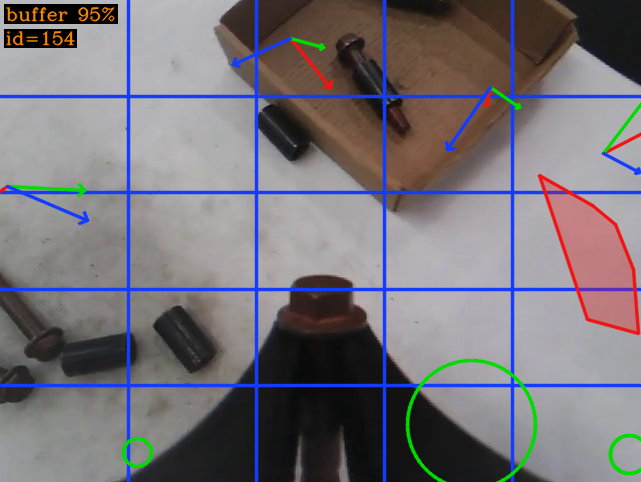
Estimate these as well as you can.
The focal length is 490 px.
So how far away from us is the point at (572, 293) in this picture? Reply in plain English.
Looking through the camera, the point at (572, 293) is about 281 mm away.

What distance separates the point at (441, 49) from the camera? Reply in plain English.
The camera sees the point at (441, 49) at a depth of 330 mm.

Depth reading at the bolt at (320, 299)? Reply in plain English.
The camera is separated from the bolt at (320, 299) by 109 mm.

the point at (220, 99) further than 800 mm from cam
No

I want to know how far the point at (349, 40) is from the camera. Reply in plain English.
From the lens, the point at (349, 40) is about 311 mm away.

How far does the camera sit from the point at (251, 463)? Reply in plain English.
In camera coordinates, the point at (251, 463) has a depth of 62 mm.

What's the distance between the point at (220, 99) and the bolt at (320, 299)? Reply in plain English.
Going straight from the point at (220, 99) to the bolt at (320, 299) covers 244 mm.

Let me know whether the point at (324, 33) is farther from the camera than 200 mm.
Yes

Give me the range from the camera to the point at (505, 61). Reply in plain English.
From where the picture was taken, the point at (505, 61) is about 325 mm away.

